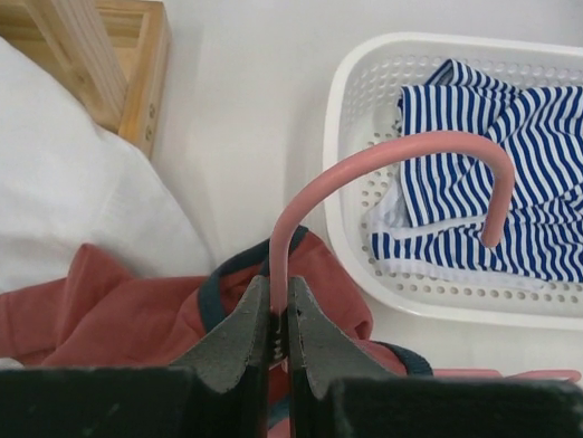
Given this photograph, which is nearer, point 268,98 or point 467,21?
point 268,98

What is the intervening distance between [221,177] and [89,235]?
0.426 feet

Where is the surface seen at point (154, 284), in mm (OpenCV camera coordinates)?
(-99, 47, 314)

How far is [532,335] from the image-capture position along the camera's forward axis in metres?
0.367

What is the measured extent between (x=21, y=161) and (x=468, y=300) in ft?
1.242

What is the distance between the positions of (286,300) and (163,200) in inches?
9.71

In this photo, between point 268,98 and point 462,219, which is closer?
point 462,219

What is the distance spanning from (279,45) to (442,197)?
0.237 meters

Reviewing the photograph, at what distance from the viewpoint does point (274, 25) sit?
479mm

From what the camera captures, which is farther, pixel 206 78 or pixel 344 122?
pixel 206 78

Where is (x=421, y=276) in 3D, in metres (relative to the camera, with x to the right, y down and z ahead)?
(0.113, 0.050, 0.379)

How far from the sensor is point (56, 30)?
0.856 feet

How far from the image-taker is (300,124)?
433 millimetres

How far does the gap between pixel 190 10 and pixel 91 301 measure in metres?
0.337

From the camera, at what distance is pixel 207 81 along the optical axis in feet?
1.462

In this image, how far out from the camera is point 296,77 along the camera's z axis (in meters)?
0.454

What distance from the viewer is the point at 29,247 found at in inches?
12.88

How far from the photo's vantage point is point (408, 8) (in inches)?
19.74

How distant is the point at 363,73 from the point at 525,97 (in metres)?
0.141

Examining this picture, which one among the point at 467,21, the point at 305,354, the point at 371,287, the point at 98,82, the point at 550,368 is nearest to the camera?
the point at 305,354

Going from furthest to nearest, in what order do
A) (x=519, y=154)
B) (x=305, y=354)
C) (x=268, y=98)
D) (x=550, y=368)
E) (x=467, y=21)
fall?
(x=467, y=21), (x=268, y=98), (x=519, y=154), (x=550, y=368), (x=305, y=354)

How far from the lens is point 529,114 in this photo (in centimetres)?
37.4

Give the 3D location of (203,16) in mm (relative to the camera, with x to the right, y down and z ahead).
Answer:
(-95, -220, 477)
